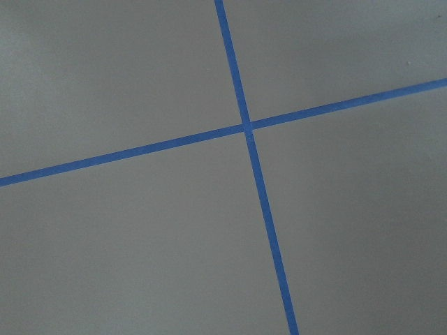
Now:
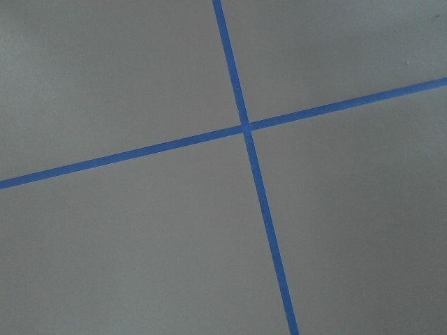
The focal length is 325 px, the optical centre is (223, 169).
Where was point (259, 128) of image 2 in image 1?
[260, 127]
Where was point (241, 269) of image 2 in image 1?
[241, 268]
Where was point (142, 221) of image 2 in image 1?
[142, 219]
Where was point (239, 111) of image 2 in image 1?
[241, 110]
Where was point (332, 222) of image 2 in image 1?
[333, 221]
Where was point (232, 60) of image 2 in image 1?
[234, 59]
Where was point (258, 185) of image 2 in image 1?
[259, 185]
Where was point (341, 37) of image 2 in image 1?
[342, 37]
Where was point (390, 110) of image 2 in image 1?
[391, 110]
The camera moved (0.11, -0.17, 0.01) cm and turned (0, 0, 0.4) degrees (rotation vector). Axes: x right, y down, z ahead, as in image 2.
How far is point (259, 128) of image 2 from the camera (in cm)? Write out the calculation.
Same point in image 1: (260, 127)
Lens distortion: small
Without the rotation = (260, 127) rotated by (0, 0, -0.4) degrees = (260, 127)
Shift in x = 260 - 259 = 1 px, too small to triangulate
Estimated depth: about 38.9 cm
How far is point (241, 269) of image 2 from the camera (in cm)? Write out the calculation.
Same point in image 1: (241, 268)
Lens distortion: small
Without the rotation = (241, 268) rotated by (0, 0, -0.4) degrees = (242, 268)
Shift in x = 242 - 241 = 1 px, too small to triangulate
Estimated depth: about 38.3 cm
